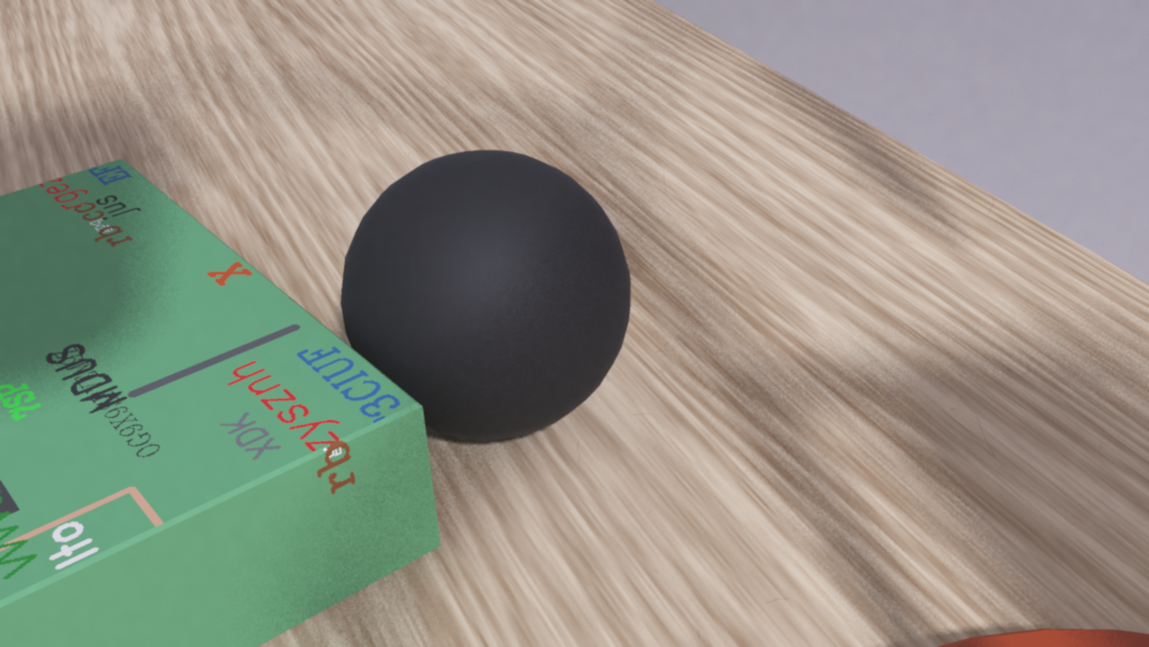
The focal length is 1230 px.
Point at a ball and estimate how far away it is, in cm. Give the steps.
Position in the image: (487, 292)
Edges: (390, 185), (589, 396)
Size in pixels = √((589 - 390)² + (396 - 185)²) = 290 px
Physical size ≈ 6.4 cm
Depth = focal length · physical size / size in pixels = 1230 · 6.4 / 290 = 27.1 cm
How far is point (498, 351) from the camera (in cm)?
25.4
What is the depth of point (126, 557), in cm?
21.1
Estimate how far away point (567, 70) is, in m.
0.490
